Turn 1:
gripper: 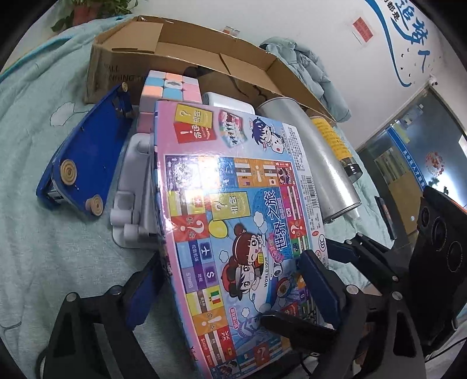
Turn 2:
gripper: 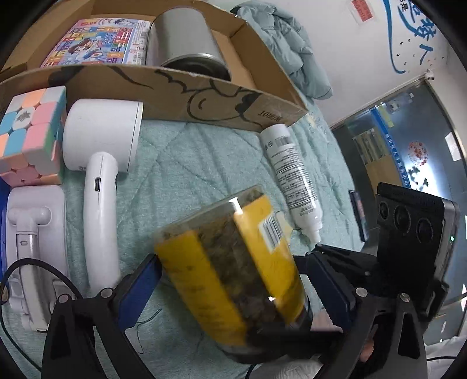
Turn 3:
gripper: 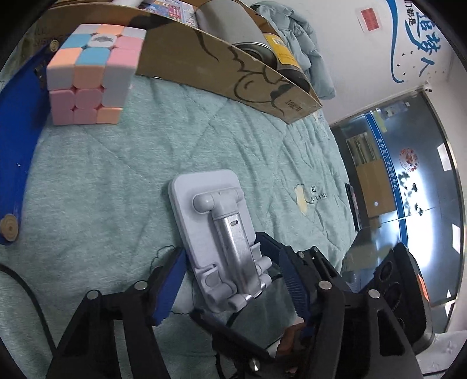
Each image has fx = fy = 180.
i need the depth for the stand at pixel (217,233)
approximately 12.1 cm

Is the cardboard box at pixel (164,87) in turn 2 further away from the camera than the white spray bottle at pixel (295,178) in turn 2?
no

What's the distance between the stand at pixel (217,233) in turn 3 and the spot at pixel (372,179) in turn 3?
approximately 255.7 cm

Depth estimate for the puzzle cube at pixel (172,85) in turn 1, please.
approximately 14.2 cm

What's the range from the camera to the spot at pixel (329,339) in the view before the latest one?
approximately 6.5 cm

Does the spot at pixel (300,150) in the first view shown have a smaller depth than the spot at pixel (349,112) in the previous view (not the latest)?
yes

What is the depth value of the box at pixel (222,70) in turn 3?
approximately 15.0 cm

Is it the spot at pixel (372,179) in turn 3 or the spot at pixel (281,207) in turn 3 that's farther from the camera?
the spot at pixel (372,179) in turn 3

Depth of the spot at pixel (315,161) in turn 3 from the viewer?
approximately 34.0 cm

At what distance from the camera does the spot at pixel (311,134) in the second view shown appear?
approximately 39.4 cm

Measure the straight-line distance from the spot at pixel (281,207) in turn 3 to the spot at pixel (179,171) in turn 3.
approximately 12.8 cm

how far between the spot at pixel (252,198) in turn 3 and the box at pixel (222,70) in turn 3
approximately 14.0 cm

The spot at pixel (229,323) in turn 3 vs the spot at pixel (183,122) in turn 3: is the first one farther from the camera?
no

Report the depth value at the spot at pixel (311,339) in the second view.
approximately 7.2 cm

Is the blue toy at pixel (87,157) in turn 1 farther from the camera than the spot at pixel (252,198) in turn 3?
no

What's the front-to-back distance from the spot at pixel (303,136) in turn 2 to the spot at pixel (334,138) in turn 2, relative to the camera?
approximately 21.2 cm

